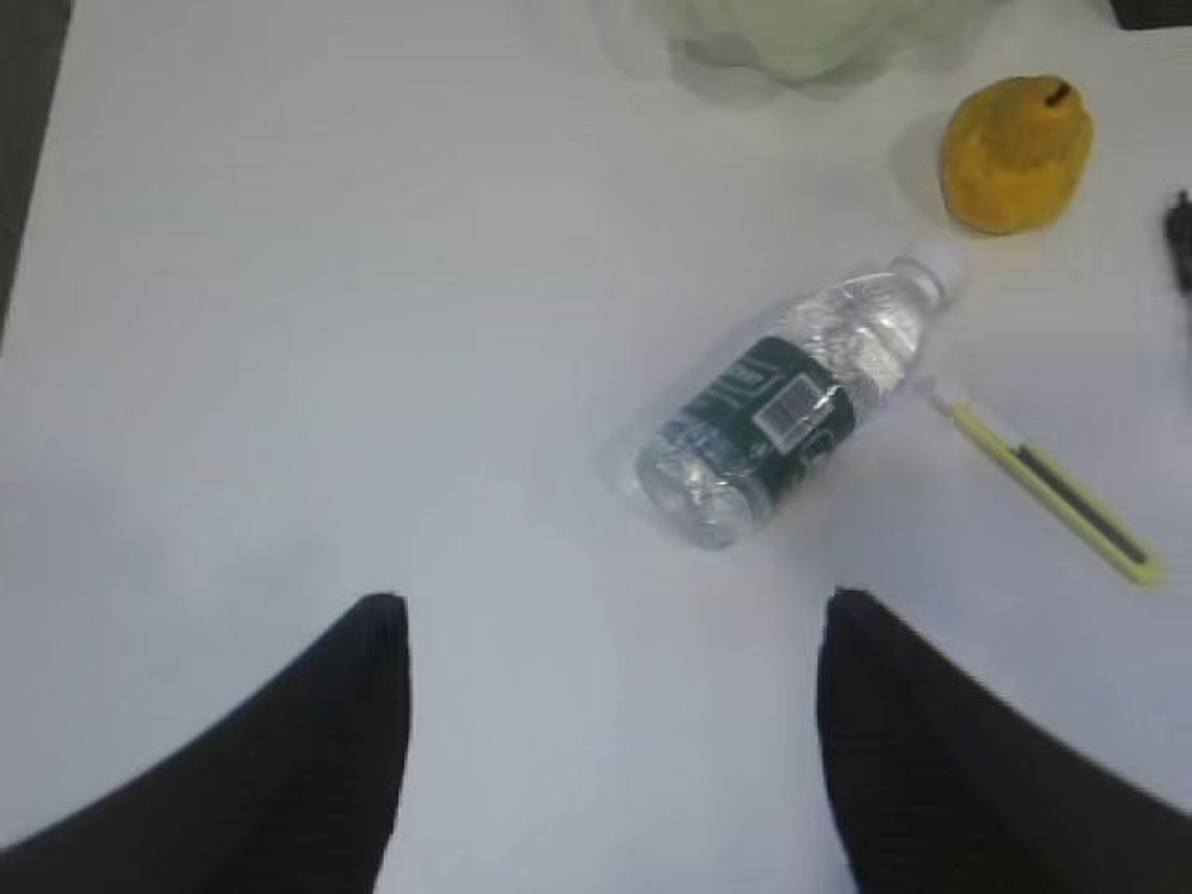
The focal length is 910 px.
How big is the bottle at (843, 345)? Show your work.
Physical size ≈ 18.3 cm
Endpoints: (668, 519), (946, 244)
Size in pixels = sqrt((946 - 668)^2 + (519 - 244)^2) = 391 px
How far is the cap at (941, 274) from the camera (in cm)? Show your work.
Physical size ≈ 3.0 cm
Endpoints: (913, 246), (958, 291)
Size in pixels = sqrt((958 - 913)^2 + (291 - 246)^2) = 64 px
Distance from the camera = focal length * physical size / size in pixels = 910 * 3.0 / 64 = 42.7 cm
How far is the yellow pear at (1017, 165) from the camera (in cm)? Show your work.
Physical size ≈ 7.2 cm
Endpoints: (1017, 79), (1017, 231)
Size in pixels = 231 - 79 = 152 px
Distance from the camera = focal length * physical size / size in pixels = 910 * 7.2 / 152 = 43.1 cm
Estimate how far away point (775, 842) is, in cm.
37.1
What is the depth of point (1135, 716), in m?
0.38
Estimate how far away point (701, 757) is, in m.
0.39
